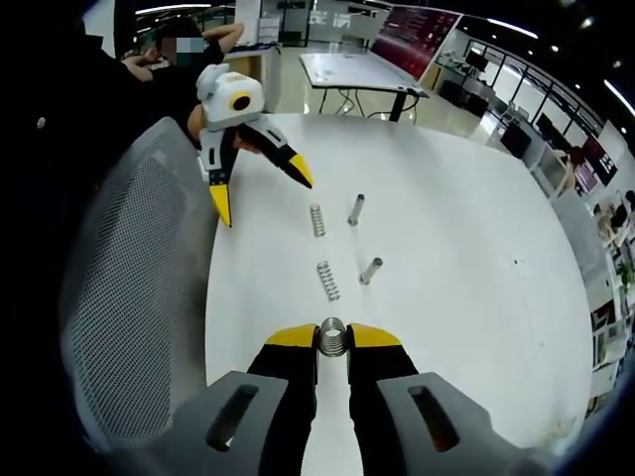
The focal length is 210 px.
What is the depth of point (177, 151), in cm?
24.1
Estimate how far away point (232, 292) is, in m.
0.25
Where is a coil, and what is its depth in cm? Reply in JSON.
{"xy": [324, 273], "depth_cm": 27.5}
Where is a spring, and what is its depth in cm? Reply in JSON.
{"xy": [333, 346], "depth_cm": 10.7}
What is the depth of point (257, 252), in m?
0.28
